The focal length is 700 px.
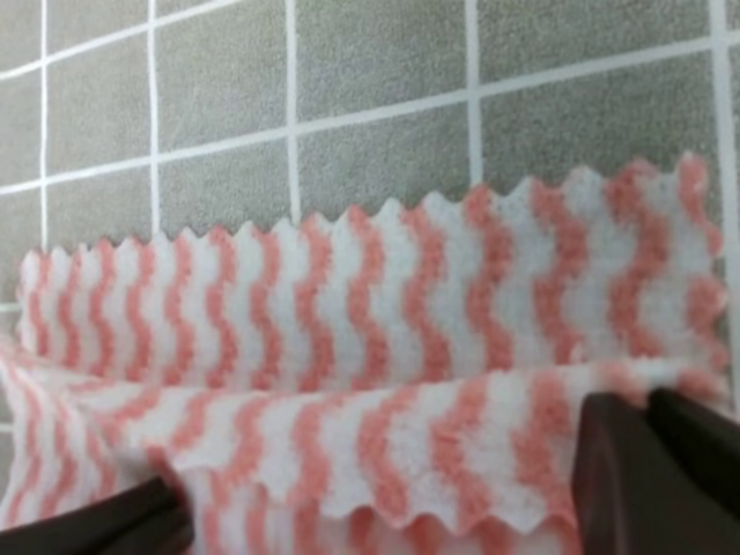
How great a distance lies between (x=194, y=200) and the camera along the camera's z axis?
0.642ft

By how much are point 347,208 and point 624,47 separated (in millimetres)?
69

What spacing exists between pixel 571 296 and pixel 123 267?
128mm

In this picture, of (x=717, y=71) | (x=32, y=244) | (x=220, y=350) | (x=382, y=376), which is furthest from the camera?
(x=32, y=244)

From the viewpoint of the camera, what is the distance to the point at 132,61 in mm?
211

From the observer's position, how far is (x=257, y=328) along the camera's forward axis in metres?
0.181

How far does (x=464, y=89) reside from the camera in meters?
0.159

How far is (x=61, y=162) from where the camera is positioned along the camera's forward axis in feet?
0.732

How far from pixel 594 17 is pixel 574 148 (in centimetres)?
2.8

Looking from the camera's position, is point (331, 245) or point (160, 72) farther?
point (160, 72)

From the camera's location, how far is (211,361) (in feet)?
0.616

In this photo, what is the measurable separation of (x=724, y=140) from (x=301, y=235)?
9.5 centimetres

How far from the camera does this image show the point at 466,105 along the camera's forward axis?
0.520 feet

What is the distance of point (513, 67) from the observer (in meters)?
0.155

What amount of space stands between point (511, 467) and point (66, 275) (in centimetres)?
15.4

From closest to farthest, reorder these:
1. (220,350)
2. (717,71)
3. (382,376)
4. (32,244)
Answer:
(717,71)
(382,376)
(220,350)
(32,244)

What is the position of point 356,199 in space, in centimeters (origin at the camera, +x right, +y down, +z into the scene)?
(0.0, -2.4, 17.0)

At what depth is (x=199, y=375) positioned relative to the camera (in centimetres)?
19.0

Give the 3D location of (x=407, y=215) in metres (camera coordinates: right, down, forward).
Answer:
(0.012, -0.019, 0.163)

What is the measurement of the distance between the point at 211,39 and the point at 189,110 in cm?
2.0

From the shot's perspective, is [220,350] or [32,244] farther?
[32,244]

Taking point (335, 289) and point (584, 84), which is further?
point (335, 289)

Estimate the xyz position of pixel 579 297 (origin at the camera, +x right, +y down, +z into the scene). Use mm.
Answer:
(45, 0, 143)
